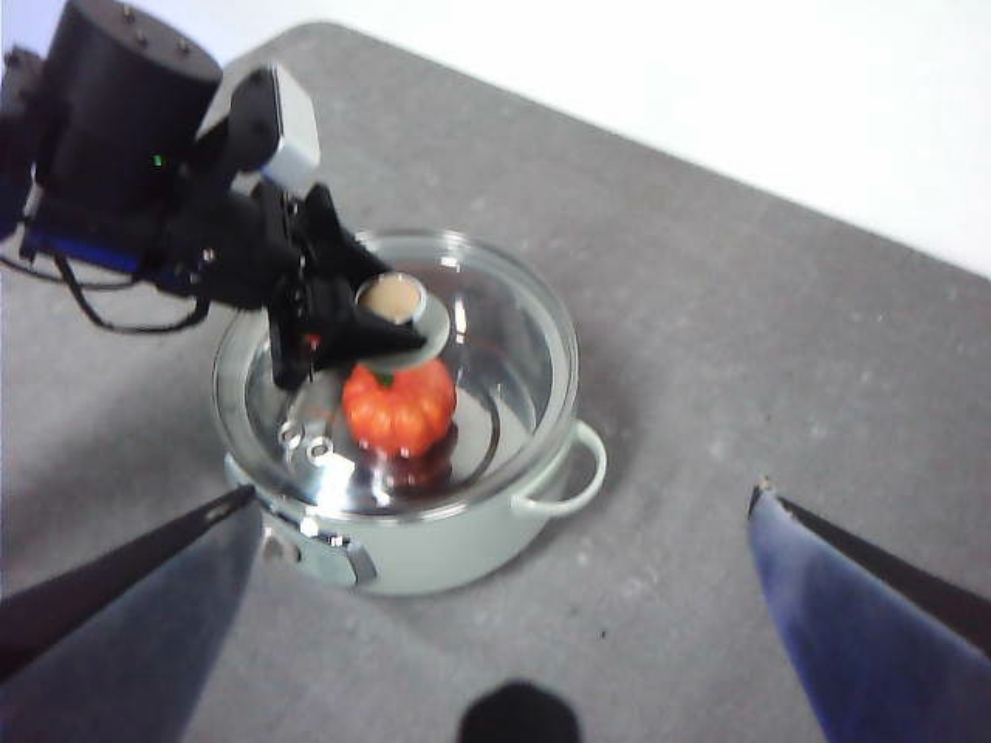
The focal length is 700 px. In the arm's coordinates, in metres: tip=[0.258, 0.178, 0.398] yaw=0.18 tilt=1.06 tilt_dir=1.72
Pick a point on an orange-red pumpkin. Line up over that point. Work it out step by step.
Orange-red pumpkin: at (400, 406)
Spot straight below the gripper: below the picture
Offset right in the picture ≈ -0.058 m
Offset up in the picture ≈ 0.222 m
Picture right, in the arm's axes = (cos(yaw), sin(yaw)) = (cos(0.18), sin(0.18)) = (0.984, 0.179)
Picture up, in the arm's axes = (-sin(yaw), cos(yaw)) = (-0.179, 0.984)
Move = offset right × picture right + offset up × picture up = -0.058 × (0.984, 0.179) + 0.222 × (-0.179, 0.984) = (-0.097, 0.208) m
New position = tip + move = (0.258, 0.178) + (-0.097, 0.208) = (0.161, 0.386) m
Distance to move = √((-0.097)² + 0.208²) = 0.230 m
Lined up before the move (within 0.02 m)? 0.230 ≥ 0.02, so no
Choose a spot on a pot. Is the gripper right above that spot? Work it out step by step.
Pot: at (448, 540)
Spot straight below the gripper: below the picture
Offset right in the picture ≈ -0.019 m
Offset up in the picture ≈ 0.124 m
Picture right, in the arm's axes = (cos(yaw), sin(yaw)) = (cos(0.18), sin(0.18)) = (0.984, 0.179)
Picture up, in the arm's axes = (-sin(yaw), cos(yaw)) = (-0.179, 0.984)
Move = offset right × picture right + offset up × picture up = -0.019 × (0.984, 0.179) + 0.124 × (-0.179, 0.984) = (-0.041, 0.119) m
New position = tip + move = (0.258, 0.178) + (-0.041, 0.119) = (0.217, 0.297) m
Distance to move = √((-0.041)² + 0.119²) = 0.126 m
Lined up (within 0.02 m)? 0.126 ≥ 0.02, so no
